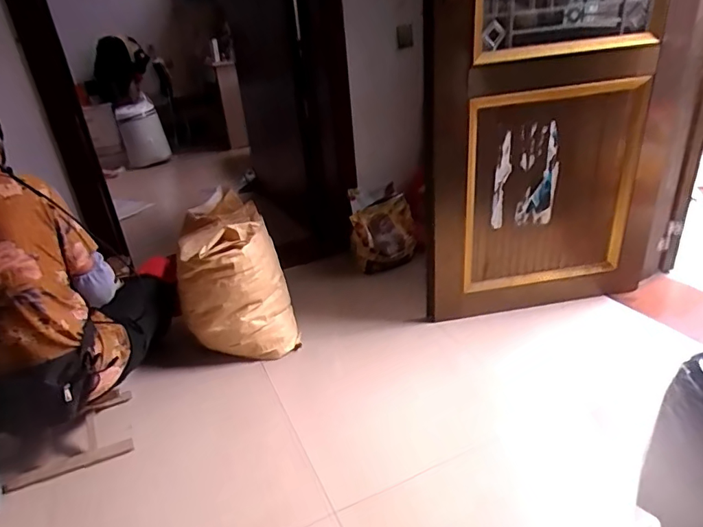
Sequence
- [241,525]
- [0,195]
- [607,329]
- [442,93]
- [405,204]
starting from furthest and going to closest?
[405,204], [607,329], [442,93], [241,525], [0,195]

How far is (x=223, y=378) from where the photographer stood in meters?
1.516

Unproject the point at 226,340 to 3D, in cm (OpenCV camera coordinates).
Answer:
(-39.4, 24.2, 150.2)

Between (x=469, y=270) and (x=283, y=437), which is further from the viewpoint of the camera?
(x=469, y=270)

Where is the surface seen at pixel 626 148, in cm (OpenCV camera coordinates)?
(82.2, -34.4, 148.6)

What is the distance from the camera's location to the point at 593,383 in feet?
4.748

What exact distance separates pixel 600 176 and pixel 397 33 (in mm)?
903

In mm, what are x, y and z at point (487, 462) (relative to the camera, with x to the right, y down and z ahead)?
(316, 464, 1139)

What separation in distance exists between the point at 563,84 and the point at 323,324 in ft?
3.463

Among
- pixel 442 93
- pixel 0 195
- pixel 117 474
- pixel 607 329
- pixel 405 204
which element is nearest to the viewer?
pixel 0 195

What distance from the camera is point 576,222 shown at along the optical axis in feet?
5.185

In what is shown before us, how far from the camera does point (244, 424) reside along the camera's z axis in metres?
1.347

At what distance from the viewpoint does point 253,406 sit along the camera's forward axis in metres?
1.405

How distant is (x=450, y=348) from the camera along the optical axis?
154.2cm

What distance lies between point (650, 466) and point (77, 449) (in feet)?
4.324

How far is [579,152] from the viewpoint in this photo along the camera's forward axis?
1.486 meters

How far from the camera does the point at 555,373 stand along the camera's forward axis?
58.03 inches

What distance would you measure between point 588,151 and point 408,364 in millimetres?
841

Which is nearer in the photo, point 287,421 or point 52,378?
point 52,378

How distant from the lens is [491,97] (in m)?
1.373

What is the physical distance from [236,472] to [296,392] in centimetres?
29.5

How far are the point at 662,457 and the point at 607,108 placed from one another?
3.298 ft

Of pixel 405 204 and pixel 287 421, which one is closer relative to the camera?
pixel 287 421
